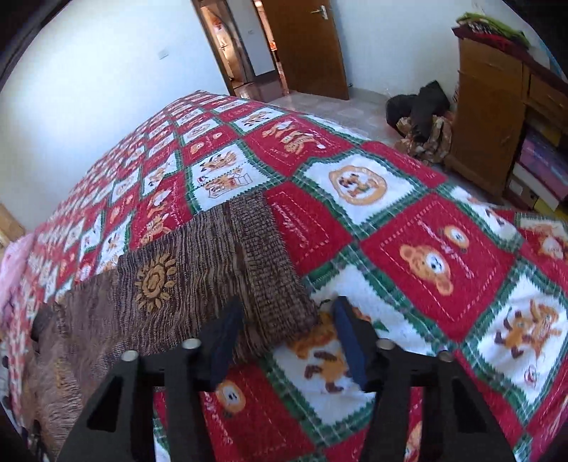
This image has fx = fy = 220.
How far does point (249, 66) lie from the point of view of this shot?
approx. 281.0 centimetres

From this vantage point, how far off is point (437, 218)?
approx. 13.7 centimetres

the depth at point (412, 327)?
approx. 10.1 centimetres

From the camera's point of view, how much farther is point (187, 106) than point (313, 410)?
approx. 50.0 centimetres

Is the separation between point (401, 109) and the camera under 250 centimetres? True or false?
true

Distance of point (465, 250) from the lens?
approx. 11.7 centimetres

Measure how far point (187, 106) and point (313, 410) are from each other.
approx. 83.6 centimetres

